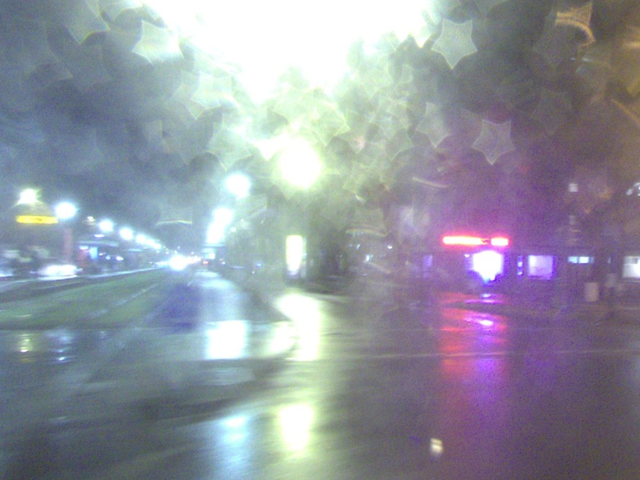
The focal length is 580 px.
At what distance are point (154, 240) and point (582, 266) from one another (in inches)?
1891

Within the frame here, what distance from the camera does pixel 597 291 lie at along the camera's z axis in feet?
97.3

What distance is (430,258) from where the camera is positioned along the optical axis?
5192 centimetres

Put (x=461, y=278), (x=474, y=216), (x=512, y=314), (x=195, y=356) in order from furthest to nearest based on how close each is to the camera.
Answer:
(x=474, y=216) > (x=461, y=278) > (x=512, y=314) > (x=195, y=356)

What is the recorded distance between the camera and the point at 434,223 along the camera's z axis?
5066 centimetres

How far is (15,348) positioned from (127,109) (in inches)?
227

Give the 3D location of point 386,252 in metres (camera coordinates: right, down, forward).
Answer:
(5.49, 0.94, 46.61)

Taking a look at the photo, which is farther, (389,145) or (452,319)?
(389,145)

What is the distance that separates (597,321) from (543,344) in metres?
5.49

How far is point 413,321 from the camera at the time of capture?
15.5 meters

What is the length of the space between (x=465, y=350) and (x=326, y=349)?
2.52 metres

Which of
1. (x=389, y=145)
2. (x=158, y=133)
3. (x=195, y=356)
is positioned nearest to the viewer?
(x=158, y=133)

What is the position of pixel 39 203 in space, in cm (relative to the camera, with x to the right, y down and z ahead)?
(-3274, -412, 7124)

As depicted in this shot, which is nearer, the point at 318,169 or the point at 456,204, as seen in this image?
the point at 456,204

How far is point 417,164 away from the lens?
56.2 metres

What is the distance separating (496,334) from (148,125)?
9405 millimetres

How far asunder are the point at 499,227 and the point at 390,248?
10056 millimetres

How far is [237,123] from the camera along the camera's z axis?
6796mm

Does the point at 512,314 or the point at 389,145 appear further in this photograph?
the point at 389,145

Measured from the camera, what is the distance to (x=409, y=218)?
5710 cm

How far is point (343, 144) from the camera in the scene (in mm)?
57692

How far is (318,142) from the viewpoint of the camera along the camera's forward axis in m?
58.4

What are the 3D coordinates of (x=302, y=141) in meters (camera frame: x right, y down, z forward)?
(-1.38, -8.33, 51.44)
